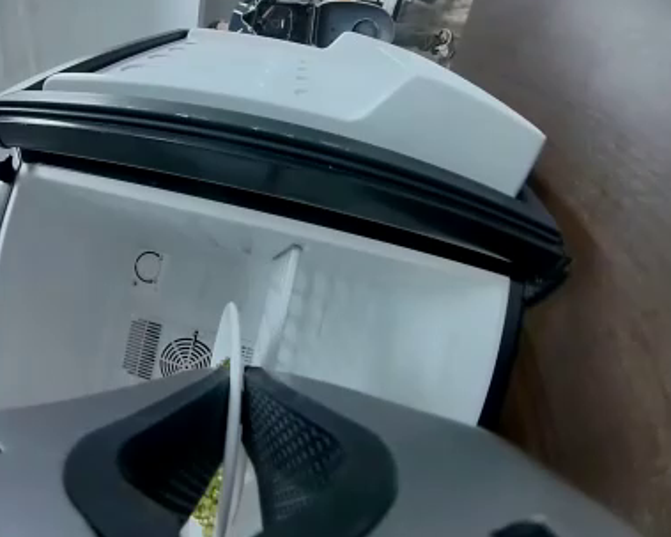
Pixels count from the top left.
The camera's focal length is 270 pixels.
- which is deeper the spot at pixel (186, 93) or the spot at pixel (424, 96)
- The more distant is the spot at pixel (424, 96).
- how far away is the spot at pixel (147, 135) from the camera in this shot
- 10.9 centimetres, roughly.
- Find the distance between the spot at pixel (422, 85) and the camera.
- The spot at pixel (422, 85) sits about 14.1 centimetres away.
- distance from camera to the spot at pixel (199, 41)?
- Depth: 28.9 centimetres.
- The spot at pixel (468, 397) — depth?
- 22.5 centimetres from the camera.
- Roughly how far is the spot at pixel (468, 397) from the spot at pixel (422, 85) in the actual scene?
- About 23.4 centimetres apart.
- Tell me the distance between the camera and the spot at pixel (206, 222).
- Looks like 17.5 centimetres.
